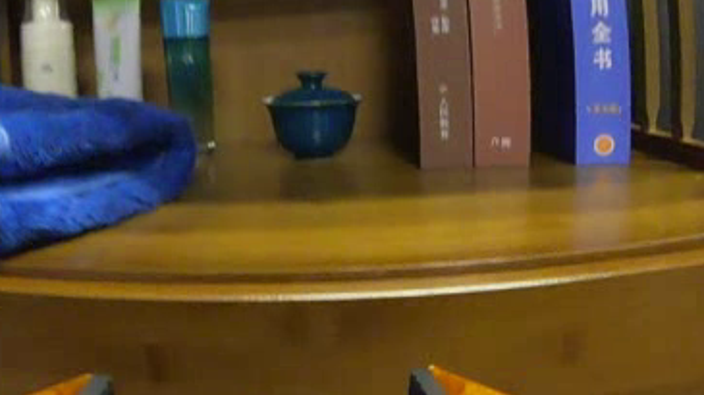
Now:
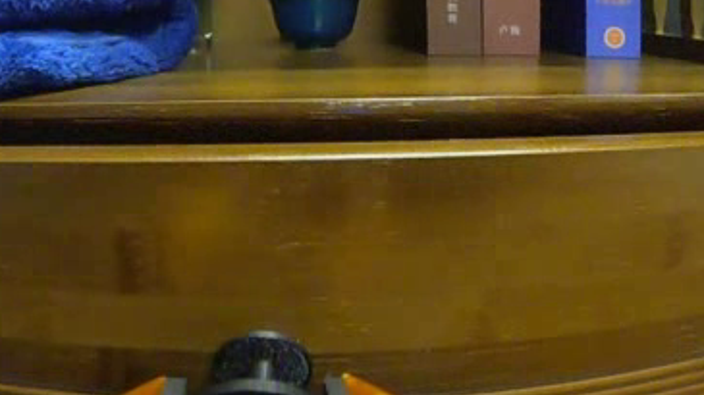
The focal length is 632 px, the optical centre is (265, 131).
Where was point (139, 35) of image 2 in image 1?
[141, 169]
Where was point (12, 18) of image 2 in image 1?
[18, 173]
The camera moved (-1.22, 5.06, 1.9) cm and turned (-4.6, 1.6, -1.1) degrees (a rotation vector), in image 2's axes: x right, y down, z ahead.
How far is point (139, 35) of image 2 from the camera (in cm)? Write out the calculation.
Same point in image 1: (141, 169)
Lens distortion: too large to triangulate
Estimated depth: about 31.8 cm
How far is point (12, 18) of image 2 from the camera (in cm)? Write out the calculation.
Same point in image 1: (18, 173)
Lens distortion: too large to triangulate
Estimated depth: about 24.0 cm
